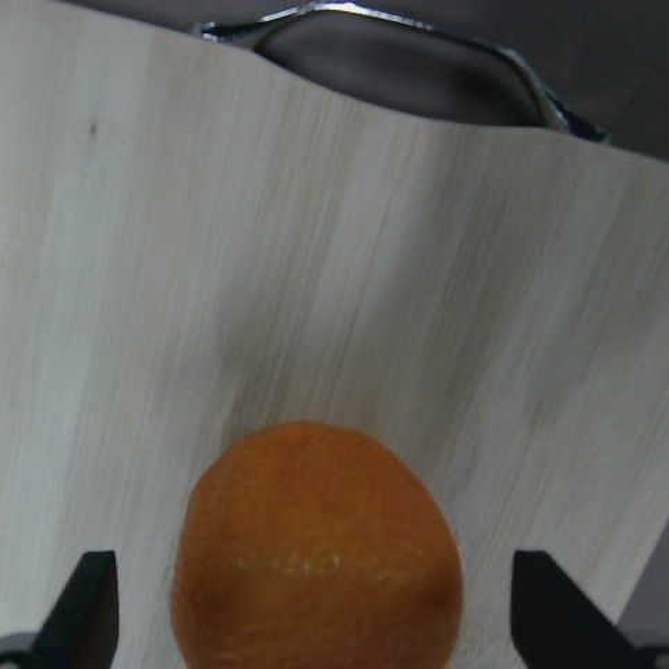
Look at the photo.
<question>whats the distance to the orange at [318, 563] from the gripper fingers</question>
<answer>That's about 2.8 cm.</answer>
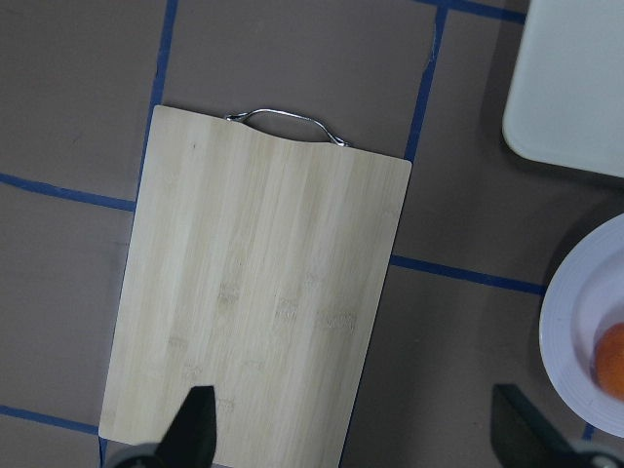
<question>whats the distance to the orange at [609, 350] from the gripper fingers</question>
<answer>That's about 37.1 cm.</answer>
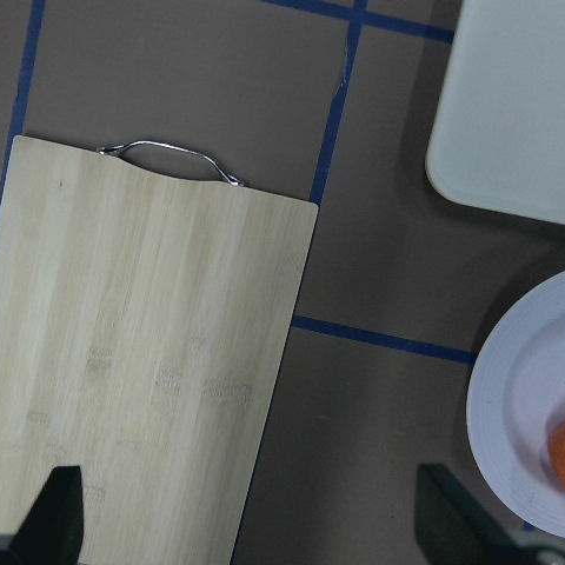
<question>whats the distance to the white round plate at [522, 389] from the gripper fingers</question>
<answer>That's about 36.3 cm.</answer>
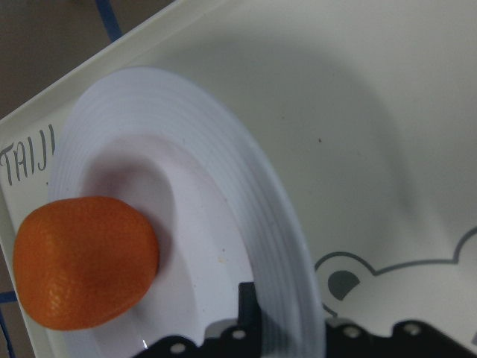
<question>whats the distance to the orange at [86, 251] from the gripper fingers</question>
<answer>That's about 9.0 cm.</answer>
